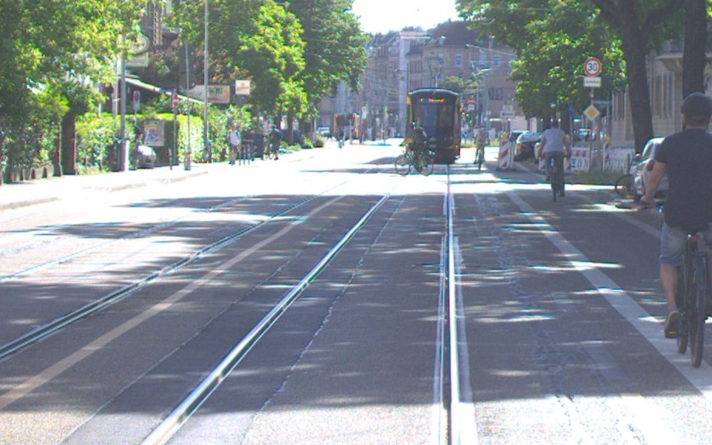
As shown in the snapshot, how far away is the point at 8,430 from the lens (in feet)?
44.2

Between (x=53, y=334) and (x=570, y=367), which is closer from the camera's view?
(x=570, y=367)

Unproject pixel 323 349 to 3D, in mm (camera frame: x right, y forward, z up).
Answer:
(-229, 18399, -872)

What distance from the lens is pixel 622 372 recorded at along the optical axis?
55.8ft

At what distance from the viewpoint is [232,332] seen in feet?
65.0

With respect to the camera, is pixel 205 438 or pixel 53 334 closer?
pixel 205 438

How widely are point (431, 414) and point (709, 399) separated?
1925 mm

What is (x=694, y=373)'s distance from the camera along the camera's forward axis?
56.1 feet

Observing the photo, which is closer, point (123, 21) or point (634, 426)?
point (634, 426)

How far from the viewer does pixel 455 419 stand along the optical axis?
14.2 metres

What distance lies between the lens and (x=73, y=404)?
14.6m

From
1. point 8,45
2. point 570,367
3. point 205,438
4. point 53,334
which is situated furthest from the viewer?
point 8,45

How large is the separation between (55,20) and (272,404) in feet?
169

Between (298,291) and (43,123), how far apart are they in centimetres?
4555

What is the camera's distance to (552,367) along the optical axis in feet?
57.2

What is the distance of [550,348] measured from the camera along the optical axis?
18.7 m

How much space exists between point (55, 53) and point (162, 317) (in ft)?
145

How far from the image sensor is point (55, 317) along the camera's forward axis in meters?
21.2

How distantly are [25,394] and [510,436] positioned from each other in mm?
3236

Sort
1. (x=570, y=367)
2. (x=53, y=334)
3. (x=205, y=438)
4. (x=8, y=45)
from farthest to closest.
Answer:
1. (x=8, y=45)
2. (x=53, y=334)
3. (x=570, y=367)
4. (x=205, y=438)

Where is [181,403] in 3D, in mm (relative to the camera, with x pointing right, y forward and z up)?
(-971, 14908, -1007)

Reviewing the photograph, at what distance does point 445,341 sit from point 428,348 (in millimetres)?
774

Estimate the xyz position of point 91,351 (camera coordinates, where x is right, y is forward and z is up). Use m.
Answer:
(-1.79, 18.06, -0.87)
